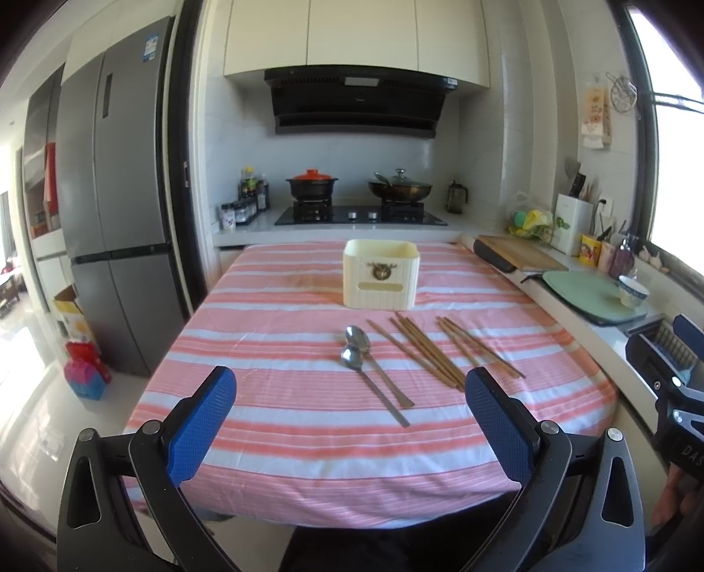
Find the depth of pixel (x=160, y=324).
roughly 1084 mm
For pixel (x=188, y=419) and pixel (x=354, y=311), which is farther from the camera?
pixel (x=354, y=311)
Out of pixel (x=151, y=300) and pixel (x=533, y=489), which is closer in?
pixel (x=533, y=489)
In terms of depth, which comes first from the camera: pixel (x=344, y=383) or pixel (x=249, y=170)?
pixel (x=344, y=383)
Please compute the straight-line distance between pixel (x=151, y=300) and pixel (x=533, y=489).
roughly 1382 mm
